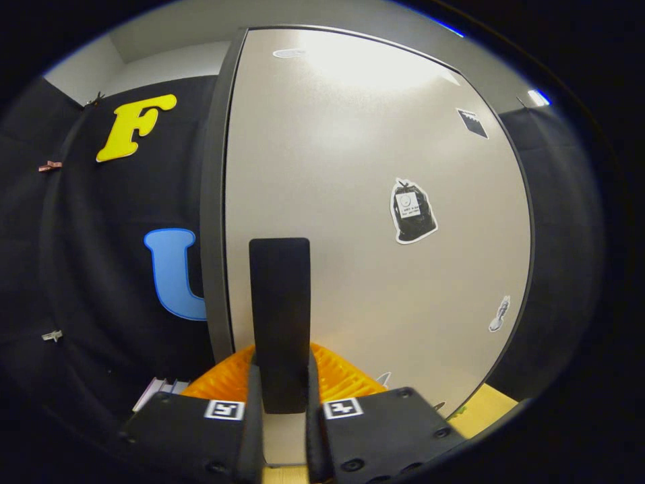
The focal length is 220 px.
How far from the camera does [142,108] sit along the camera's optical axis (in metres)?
0.46

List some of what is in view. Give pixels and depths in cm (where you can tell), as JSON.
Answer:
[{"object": "black upright handle", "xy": [279, 303], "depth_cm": 9.8}, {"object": "shoe cabinet door", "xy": [360, 174], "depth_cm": 14.9}, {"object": "small dark square", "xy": [472, 123]}]

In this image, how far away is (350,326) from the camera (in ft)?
0.49

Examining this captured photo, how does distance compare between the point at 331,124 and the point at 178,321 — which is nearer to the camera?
the point at 331,124

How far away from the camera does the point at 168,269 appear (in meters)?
0.53

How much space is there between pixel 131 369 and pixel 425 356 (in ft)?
3.04

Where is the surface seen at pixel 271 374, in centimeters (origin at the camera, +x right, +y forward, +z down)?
(-2.4, 9.6, 8.1)

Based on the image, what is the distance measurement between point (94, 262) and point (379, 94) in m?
0.86

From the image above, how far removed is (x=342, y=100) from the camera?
146 mm

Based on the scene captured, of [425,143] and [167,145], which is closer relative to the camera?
[425,143]

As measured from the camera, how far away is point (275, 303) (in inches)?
3.86

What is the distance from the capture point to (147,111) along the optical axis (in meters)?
0.47

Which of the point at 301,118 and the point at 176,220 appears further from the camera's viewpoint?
the point at 176,220

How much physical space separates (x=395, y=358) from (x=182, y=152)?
2.563 feet

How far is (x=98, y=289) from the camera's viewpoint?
42.0 centimetres

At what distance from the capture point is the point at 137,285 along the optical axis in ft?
1.63

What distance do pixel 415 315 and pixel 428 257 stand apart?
5.4 centimetres

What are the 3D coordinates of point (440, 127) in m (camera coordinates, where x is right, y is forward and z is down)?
(0.122, 0.166, -0.128)
